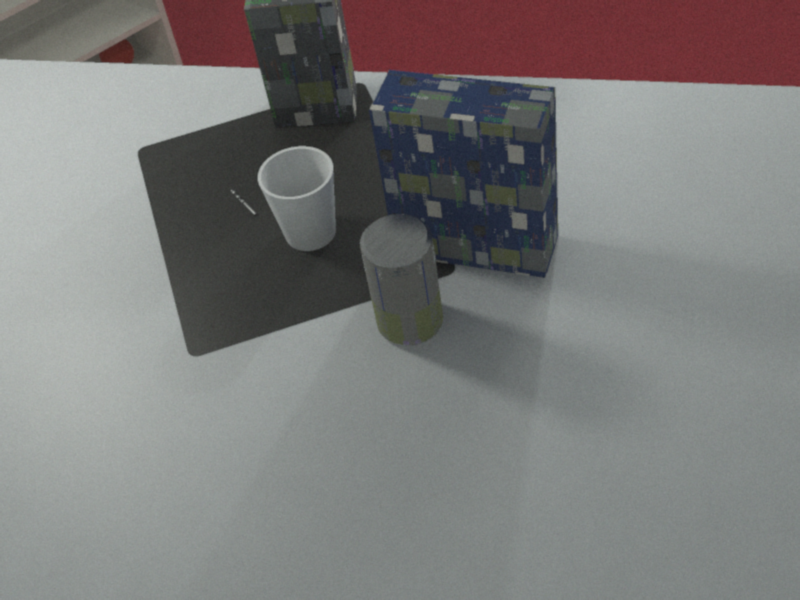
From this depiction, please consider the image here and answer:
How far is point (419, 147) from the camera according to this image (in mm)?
1058

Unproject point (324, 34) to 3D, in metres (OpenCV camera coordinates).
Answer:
(-0.082, -0.289, 1.243)

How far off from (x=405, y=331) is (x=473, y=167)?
16.8 centimetres

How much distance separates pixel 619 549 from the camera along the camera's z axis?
0.94 metres

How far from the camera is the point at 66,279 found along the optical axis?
1224 mm

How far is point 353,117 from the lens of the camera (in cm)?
133.1

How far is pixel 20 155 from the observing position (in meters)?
1.37

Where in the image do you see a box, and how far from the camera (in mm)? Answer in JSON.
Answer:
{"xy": [472, 166], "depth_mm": 1056}

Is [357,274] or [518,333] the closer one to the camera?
[518,333]

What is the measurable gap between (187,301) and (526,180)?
1.241ft

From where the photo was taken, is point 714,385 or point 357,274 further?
point 357,274

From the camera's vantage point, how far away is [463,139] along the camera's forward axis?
1.03 meters

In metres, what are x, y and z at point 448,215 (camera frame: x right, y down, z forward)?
(0.047, -0.083, 1.117)

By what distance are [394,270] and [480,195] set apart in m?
0.12

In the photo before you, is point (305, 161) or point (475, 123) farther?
point (305, 161)

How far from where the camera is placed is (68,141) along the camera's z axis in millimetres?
1376

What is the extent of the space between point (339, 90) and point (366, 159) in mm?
86

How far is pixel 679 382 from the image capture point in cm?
104.4
